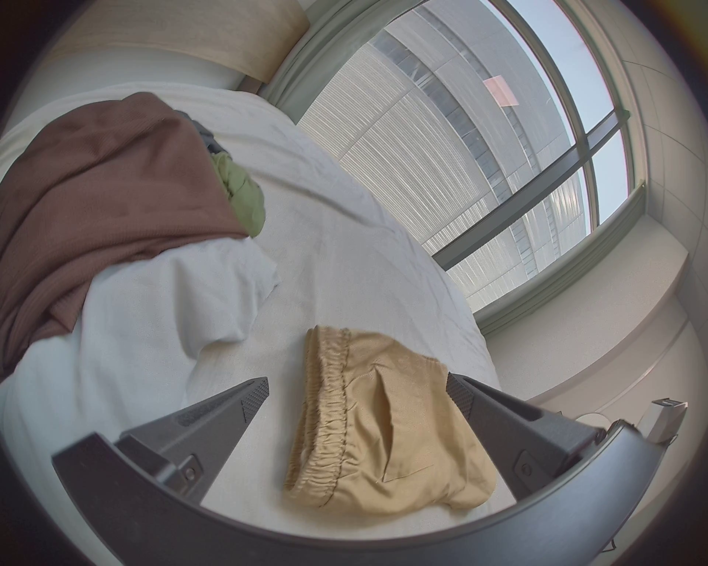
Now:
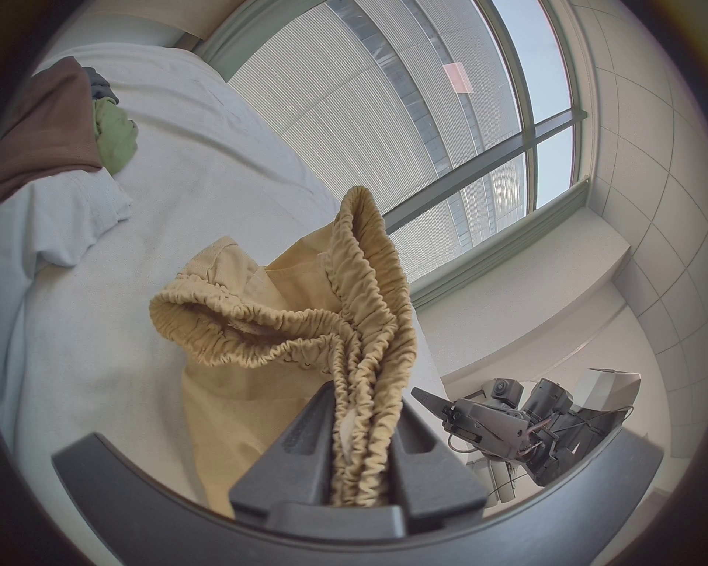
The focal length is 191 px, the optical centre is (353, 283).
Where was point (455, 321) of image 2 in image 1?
[522, 350]
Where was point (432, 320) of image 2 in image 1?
[503, 348]
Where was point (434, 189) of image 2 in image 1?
[500, 215]
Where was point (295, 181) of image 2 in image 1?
[379, 223]
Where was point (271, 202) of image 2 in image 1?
[372, 250]
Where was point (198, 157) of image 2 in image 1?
[311, 212]
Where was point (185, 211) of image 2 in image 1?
[320, 271]
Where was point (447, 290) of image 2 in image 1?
[515, 317]
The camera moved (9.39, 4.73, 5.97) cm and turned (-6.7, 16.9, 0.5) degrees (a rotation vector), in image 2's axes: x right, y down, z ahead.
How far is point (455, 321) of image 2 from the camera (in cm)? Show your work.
Match in image 1: (522, 350)
Lens distortion: too large to triangulate
Estimated depth: about 179.7 cm
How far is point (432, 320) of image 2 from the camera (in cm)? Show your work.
Match in image 1: (503, 348)
Lens distortion: too large to triangulate
Estimated depth: about 192.3 cm
